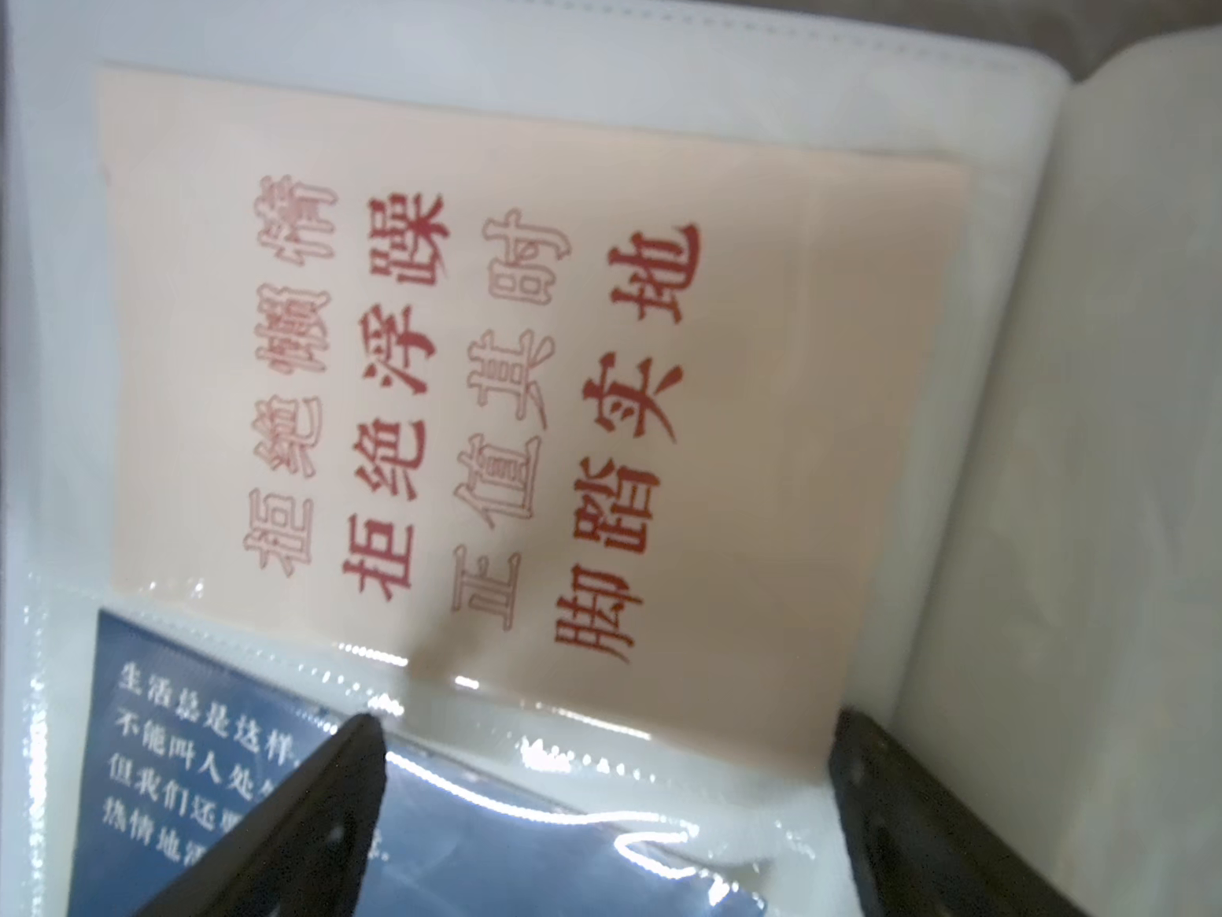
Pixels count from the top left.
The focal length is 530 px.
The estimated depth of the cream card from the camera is 3 inches.
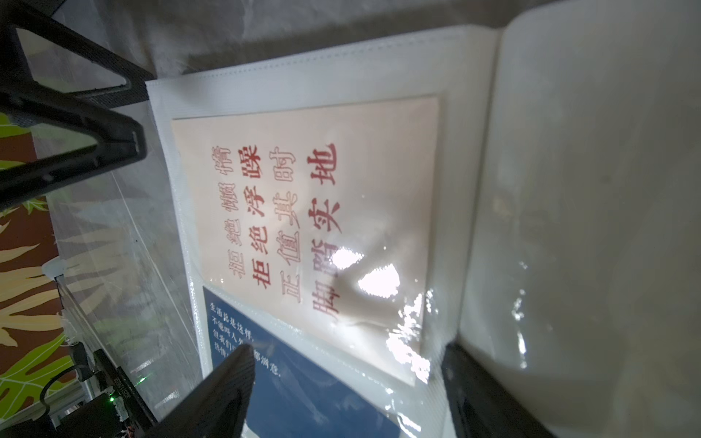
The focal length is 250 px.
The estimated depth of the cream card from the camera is 3 inches.
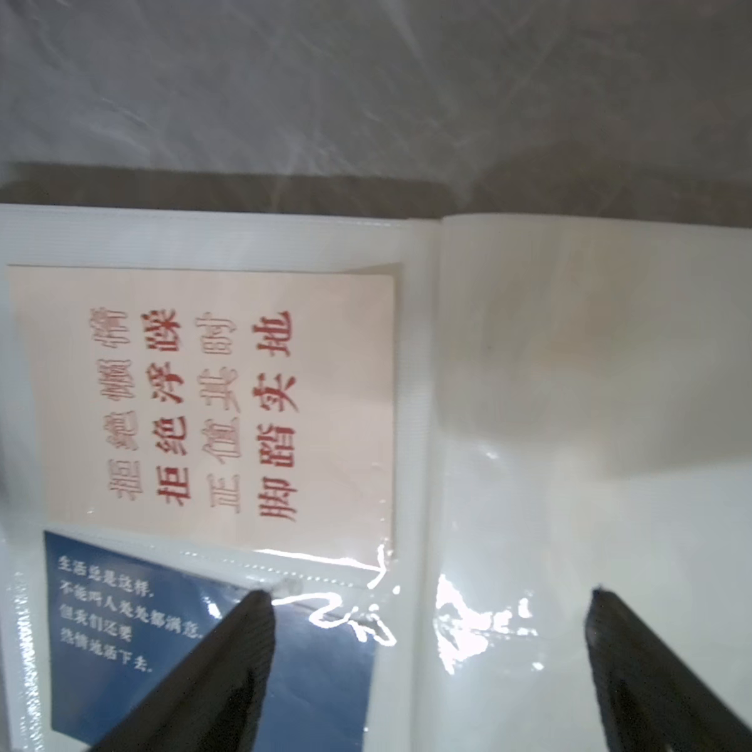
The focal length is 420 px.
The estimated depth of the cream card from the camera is 6 inches.
